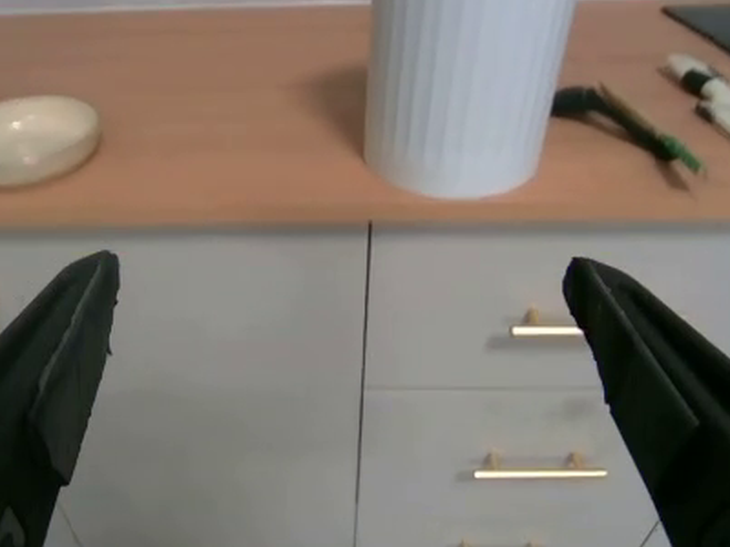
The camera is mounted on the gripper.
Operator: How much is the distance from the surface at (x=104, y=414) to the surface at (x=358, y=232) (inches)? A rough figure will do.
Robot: Roughly 14 inches.
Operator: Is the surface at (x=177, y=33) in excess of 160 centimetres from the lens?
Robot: no
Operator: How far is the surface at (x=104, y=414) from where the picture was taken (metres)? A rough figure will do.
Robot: The camera is 0.59 metres from the surface at (x=104, y=414).
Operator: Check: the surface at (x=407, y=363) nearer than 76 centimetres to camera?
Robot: yes
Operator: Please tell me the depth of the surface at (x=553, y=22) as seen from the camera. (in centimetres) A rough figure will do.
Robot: 37 centimetres from the camera.
